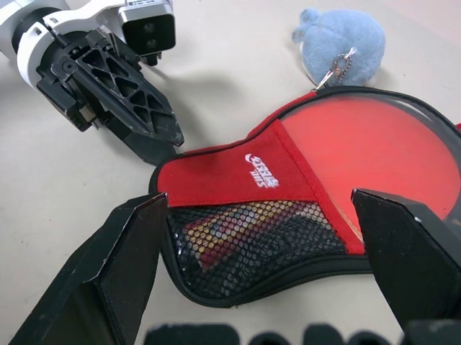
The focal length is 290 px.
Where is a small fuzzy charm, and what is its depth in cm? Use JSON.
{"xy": [343, 39], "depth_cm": 25.3}
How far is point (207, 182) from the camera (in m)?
0.195
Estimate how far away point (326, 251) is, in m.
0.172
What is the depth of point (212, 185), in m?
0.194
